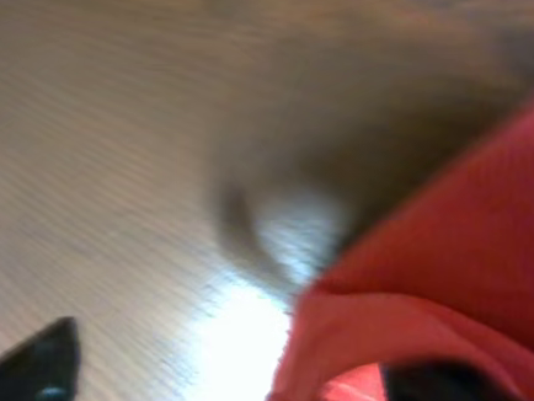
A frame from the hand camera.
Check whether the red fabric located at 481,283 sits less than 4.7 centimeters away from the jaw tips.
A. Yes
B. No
B

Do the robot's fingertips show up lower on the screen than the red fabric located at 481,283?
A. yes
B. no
A

